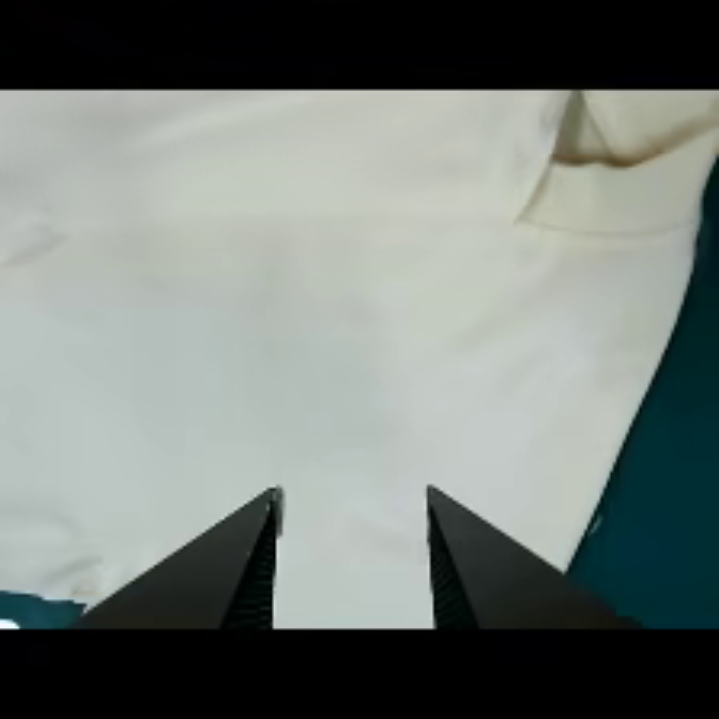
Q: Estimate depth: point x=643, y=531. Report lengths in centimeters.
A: 27.2cm
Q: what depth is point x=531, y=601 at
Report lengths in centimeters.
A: 10.9cm
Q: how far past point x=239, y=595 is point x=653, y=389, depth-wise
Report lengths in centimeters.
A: 12.1cm
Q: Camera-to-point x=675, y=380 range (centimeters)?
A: 24.7cm
